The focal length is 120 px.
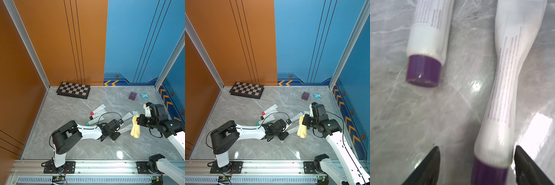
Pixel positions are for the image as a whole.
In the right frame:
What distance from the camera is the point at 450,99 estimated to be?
0.400ft

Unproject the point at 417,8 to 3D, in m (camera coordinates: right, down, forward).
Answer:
(-0.042, -0.076, 0.116)

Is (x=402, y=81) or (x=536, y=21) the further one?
(x=402, y=81)

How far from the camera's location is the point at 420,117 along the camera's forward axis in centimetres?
12.3

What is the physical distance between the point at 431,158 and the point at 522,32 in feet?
0.392

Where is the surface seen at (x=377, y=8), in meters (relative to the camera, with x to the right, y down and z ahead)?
(-0.098, -0.092, 0.147)

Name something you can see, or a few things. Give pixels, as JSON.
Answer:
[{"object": "purple-capped toothpaste tube", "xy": [506, 73]}]

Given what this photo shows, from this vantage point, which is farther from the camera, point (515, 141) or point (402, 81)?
point (402, 81)

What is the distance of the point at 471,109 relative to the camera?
0.388ft

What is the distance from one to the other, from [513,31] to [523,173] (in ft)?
0.346

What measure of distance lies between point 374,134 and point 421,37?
96 millimetres

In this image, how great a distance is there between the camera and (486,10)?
0.429ft

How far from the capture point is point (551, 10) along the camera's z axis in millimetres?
122

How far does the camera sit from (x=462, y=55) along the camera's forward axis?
0.127 metres

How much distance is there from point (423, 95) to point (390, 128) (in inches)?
1.58

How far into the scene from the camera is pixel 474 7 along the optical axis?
0.437 feet

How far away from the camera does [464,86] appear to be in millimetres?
122

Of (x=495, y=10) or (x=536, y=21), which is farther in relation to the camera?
(x=495, y=10)
